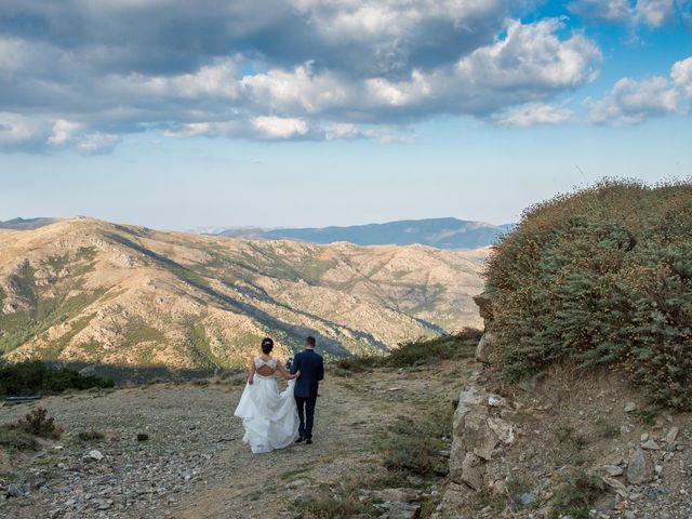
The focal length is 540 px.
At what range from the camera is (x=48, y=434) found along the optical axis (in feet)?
55.7

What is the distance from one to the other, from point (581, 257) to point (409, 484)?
6.09 metres

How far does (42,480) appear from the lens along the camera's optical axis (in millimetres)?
13141

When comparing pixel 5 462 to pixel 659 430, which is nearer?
pixel 659 430

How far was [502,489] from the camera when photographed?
8992 mm

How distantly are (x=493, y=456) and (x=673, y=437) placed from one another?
3039 mm

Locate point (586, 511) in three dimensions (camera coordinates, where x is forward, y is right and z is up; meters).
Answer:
(7.44, 3.33, -3.49)

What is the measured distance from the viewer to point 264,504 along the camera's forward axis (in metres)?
10.7

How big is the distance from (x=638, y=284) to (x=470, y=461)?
4445 mm

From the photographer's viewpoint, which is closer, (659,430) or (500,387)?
(659,430)

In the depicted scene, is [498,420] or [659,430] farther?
[498,420]

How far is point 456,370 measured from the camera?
2583 centimetres

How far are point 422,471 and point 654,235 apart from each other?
7.27 meters

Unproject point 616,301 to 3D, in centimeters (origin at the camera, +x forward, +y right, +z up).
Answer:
(977, 492, -76)

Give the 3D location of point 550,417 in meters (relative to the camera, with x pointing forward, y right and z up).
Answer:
(9.88, 3.76, -2.91)

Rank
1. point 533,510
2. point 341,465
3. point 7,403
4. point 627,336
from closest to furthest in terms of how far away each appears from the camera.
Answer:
1. point 533,510
2. point 627,336
3. point 341,465
4. point 7,403

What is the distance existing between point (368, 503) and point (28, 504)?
7589 mm

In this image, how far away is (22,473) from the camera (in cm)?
1350

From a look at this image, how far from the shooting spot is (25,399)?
89.0ft

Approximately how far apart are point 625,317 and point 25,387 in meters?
35.0

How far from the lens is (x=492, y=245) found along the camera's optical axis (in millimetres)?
15531

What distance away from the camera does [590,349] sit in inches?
388

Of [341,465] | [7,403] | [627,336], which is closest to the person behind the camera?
[627,336]
